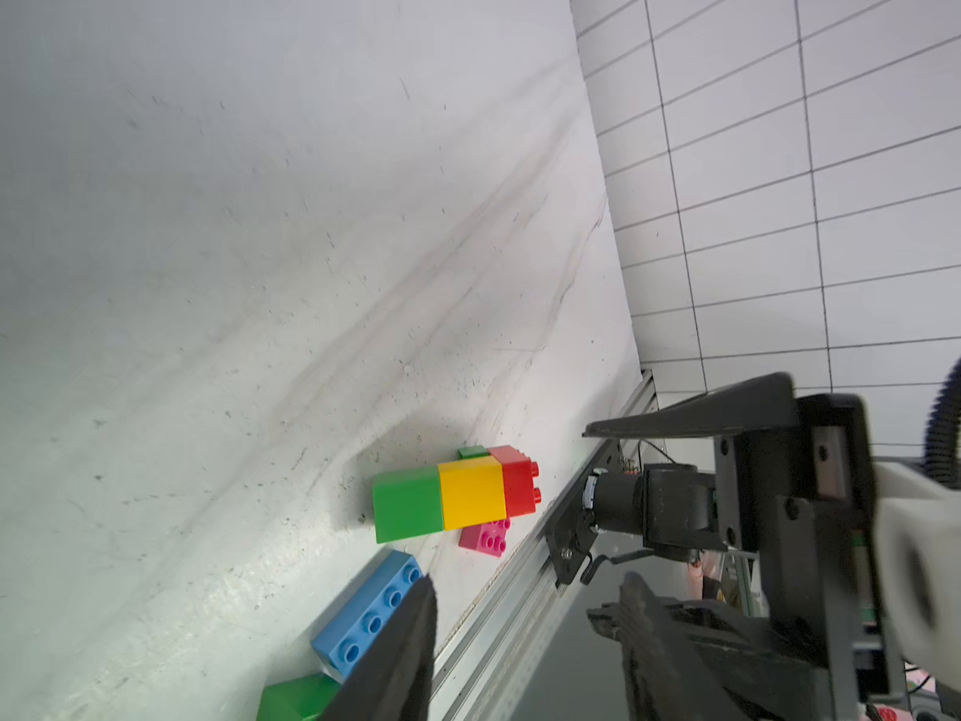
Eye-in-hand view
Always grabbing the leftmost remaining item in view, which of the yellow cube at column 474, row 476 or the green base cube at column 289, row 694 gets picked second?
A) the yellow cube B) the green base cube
A
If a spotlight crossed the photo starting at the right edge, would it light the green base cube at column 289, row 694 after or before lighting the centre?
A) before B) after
B
